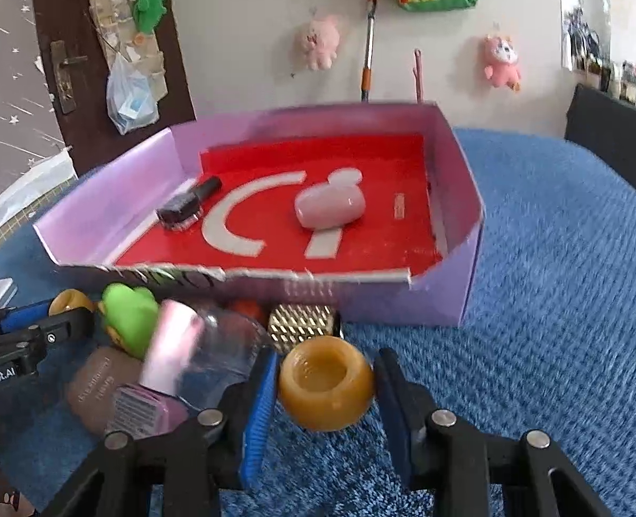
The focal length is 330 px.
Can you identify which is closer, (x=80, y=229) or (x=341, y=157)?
(x=80, y=229)

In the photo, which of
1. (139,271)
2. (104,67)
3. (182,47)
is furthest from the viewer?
(182,47)

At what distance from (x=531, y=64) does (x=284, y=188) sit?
138.9cm

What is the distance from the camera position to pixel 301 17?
42.65 inches

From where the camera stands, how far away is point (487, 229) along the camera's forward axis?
0.716ft

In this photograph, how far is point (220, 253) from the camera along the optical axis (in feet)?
0.772

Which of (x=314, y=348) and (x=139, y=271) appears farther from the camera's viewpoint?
(x=139, y=271)

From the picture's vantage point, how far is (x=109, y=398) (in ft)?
0.407

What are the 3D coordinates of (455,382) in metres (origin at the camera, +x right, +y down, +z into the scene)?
(0.063, 0.056, 0.131)

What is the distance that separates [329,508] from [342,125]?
31.7 cm

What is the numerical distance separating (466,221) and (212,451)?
0.140m

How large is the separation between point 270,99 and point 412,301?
1.443 m

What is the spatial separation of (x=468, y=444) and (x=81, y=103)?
1.201 metres

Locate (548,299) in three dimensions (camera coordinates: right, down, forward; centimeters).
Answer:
(13.8, 2.3, 15.8)

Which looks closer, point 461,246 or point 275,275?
point 461,246

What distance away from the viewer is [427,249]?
19.9 cm

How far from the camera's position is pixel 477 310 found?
162mm

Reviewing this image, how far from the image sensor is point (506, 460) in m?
0.057

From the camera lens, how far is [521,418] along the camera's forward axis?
109 mm

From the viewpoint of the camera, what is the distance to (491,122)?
3.908 feet

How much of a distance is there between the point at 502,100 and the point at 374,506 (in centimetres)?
150.2

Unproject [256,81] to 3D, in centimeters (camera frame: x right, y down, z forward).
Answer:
(-28.3, -80.8, 130.2)

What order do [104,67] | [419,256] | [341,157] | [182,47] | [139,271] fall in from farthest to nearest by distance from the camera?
1. [182,47]
2. [104,67]
3. [341,157]
4. [419,256]
5. [139,271]
